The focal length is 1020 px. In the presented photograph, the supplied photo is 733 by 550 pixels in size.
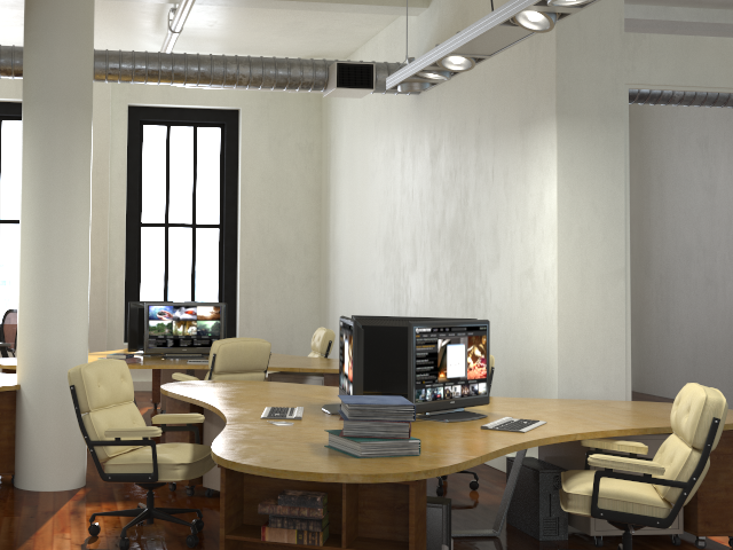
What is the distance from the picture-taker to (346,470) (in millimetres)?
4175

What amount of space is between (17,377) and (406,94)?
5.30m

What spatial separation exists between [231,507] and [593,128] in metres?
4.56

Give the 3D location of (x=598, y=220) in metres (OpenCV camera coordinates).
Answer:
(1.69, -0.41, 7.90)

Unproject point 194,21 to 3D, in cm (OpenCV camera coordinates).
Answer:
(-192, -286, 1120)

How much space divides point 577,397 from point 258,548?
3.75 metres

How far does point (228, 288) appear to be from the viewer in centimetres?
1422

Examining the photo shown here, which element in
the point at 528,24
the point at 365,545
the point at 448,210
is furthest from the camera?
the point at 448,210

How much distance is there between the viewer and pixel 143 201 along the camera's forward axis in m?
21.3

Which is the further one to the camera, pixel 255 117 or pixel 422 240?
pixel 255 117

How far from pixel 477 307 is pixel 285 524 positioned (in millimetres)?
5025

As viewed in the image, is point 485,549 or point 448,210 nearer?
point 485,549

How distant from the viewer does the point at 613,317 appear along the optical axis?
793cm

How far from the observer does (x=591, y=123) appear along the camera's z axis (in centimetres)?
790

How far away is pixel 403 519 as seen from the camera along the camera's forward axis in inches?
179

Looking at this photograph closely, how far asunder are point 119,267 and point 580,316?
7.55 metres

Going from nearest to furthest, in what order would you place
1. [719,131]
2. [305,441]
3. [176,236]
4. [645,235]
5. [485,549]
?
[305,441], [485,549], [719,131], [645,235], [176,236]

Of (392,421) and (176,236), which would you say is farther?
(176,236)

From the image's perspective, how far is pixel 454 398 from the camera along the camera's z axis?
6.00 metres

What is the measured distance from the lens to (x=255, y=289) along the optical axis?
14.1m

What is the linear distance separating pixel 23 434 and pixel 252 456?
327 centimetres

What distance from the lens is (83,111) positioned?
7.14m

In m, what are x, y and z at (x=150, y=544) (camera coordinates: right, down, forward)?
(-1.22, 1.53, 5.70)
